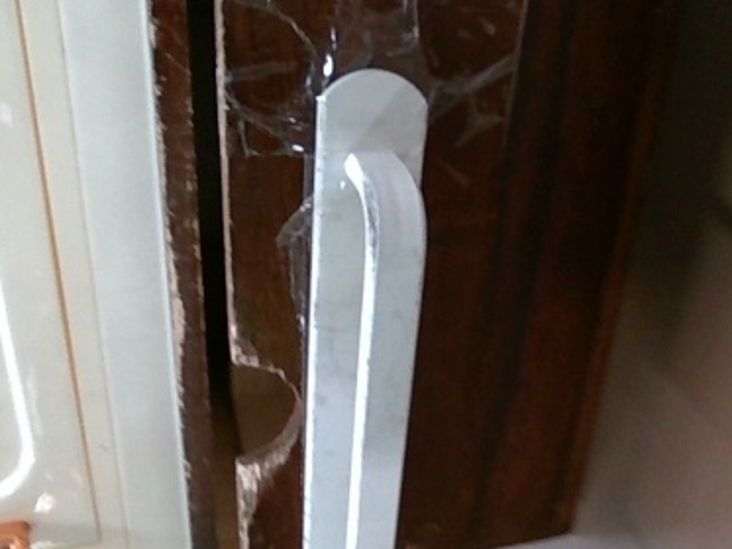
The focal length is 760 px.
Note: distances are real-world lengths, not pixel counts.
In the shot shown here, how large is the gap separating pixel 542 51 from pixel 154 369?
0.210m

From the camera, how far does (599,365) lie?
0.381m

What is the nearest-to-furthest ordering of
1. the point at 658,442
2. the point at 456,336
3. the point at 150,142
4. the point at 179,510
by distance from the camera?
1. the point at 456,336
2. the point at 150,142
3. the point at 658,442
4. the point at 179,510

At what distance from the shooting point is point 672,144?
32.0 centimetres

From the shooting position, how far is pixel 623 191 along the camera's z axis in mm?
339

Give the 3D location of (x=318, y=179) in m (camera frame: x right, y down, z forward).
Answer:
(-0.012, -0.026, 0.211)

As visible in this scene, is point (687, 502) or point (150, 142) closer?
point (150, 142)

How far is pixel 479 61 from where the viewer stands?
8.23 inches

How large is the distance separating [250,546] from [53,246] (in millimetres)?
137

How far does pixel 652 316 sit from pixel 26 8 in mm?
278

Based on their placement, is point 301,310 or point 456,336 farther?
point 456,336

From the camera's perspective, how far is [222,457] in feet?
1.159

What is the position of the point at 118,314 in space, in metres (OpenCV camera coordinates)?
(-0.100, 0.017, 0.323)

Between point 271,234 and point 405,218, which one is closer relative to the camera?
point 405,218

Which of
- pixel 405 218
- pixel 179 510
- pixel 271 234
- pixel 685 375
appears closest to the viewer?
pixel 405 218

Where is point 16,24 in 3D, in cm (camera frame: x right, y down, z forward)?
(-11.6, -8.3, 27.3)

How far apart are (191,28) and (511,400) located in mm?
224

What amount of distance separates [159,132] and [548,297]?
18.4cm

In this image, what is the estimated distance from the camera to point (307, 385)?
0.788ft

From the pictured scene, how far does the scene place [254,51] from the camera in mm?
196

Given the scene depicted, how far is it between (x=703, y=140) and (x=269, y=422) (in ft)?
0.670

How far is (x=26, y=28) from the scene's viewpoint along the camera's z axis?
0.274 m

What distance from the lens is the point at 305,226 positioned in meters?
0.219
